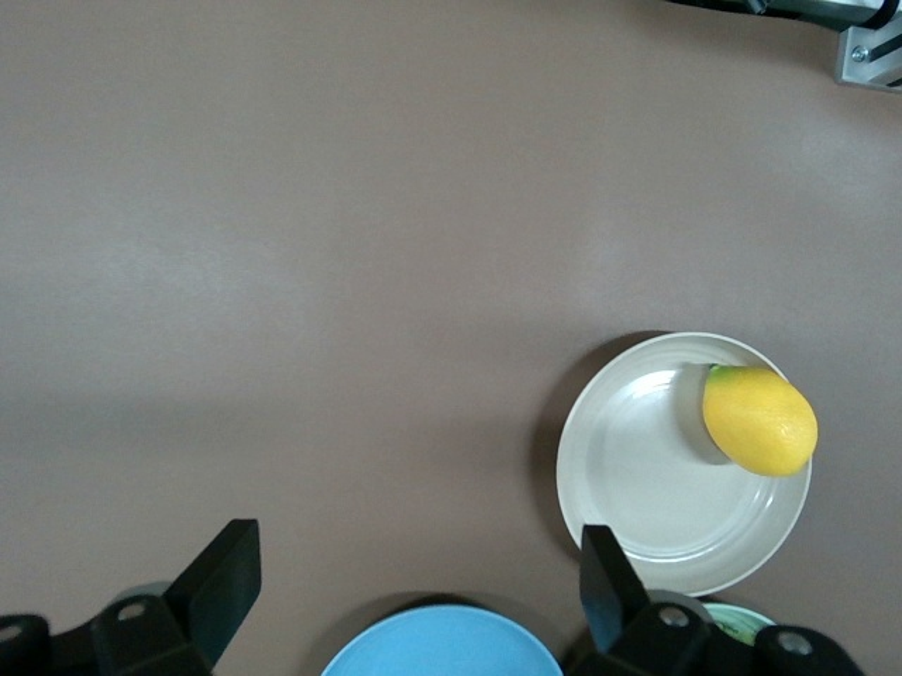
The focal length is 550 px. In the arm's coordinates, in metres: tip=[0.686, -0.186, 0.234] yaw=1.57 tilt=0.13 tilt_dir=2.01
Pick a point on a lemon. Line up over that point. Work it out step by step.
Lemon: at (758, 418)
Going straight down, the gripper lands at: (404, 419)
Error right in the image ≈ 0.236 m
Error up in the image ≈ 0.002 m
Image right, in the arm's axes = (cos(yaw), sin(yaw)) = (cos(1.57), sin(1.57)) = (0.001, 1.000)
Image up, in the arm's axes = (-sin(yaw), cos(yaw)) = (-1.000, 0.001)
Move = error right × image right + error up × image up = 0.236 × (0.001, 1.000) + 0.002 × (-1.000, 0.001) = (-0.002, 0.236) m
Goal = tip + move = (0.686, -0.186) + (-0.002, 0.236) = (0.684, 0.050) m
Distance to move = √((-0.002)² + 0.236²) = 0.236 m
Lined up before moving (within 0.02 m)? 0.236 ≥ 0.02, so no
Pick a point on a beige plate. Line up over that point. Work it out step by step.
Beige plate: at (649, 478)
Going straight down, the gripper lands at: (404, 419)
Error right in the image ≈ 0.183 m
Error up in the image ≈ -0.050 m
Image right, in the arm's axes = (cos(yaw), sin(yaw)) = (cos(1.57), sin(1.57)) = (0.001, 1.000)
Image up, in the arm's axes = (-sin(yaw), cos(yaw)) = (-1.000, 0.001)
Move = error right × image right + error up × image up = 0.183 × (0.001, 1.000) + (-0.050) × (-1.000, 0.001) = (0.050, 0.183) m
Goal = tip + move = (0.686, -0.186) + (0.050, 0.183) = (0.736, -0.003) m
Distance to move = √(0.050² + 0.183²) = 0.190 m
Lined up before moving (within 0.02 m)? 0.190 ≥ 0.02, so no
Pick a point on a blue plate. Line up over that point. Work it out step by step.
Blue plate: at (444, 649)
Going straight down, the gripper lands at: (404, 419)
Error right in the image ≈ 0.026 m
Error up in the image ≈ -0.172 m
Image right, in the arm's axes = (cos(yaw), sin(yaw)) = (cos(1.57), sin(1.57)) = (0.001, 1.000)
Image up, in the arm's axes = (-sin(yaw), cos(yaw)) = (-1.000, 0.001)
Move = error right × image right + error up × image up = 0.026 × (0.001, 1.000) + (-0.172) × (-1.000, 0.001) = (0.172, 0.026) m
Goal = tip + move = (0.686, -0.186) + (0.172, 0.026) = (0.858, -0.160) m
Distance to move = √(0.172² + 0.026²) = 0.174 m
Lined up before moving (within 0.02 m)? 0.174 ≥ 0.02, so no
